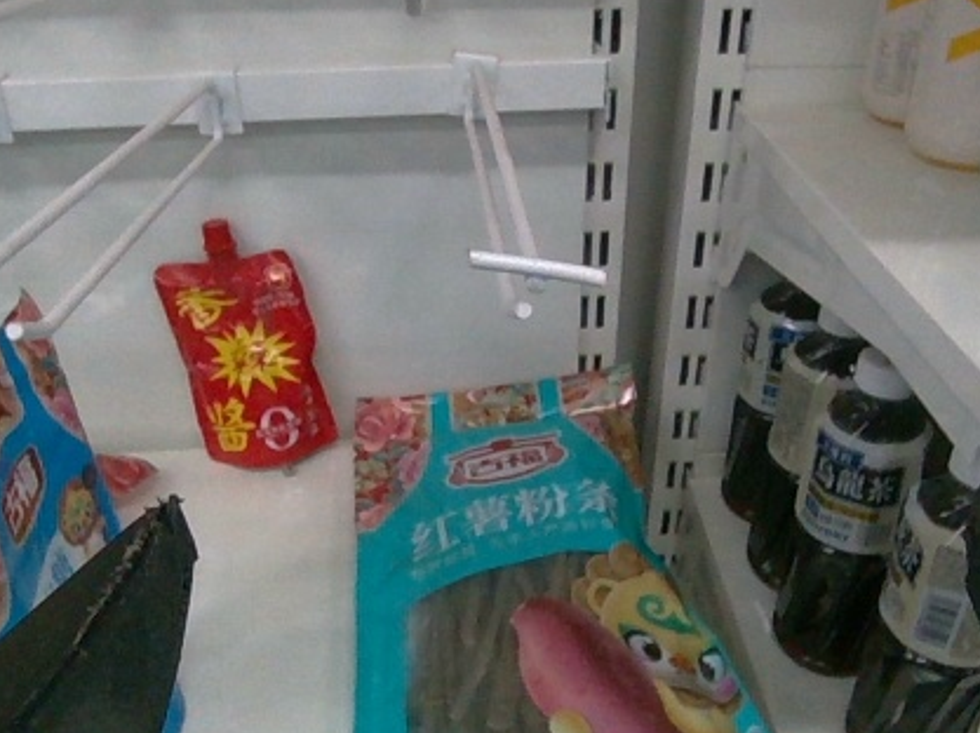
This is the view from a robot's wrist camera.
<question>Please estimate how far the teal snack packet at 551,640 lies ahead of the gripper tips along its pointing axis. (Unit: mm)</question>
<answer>250 millimetres</answer>
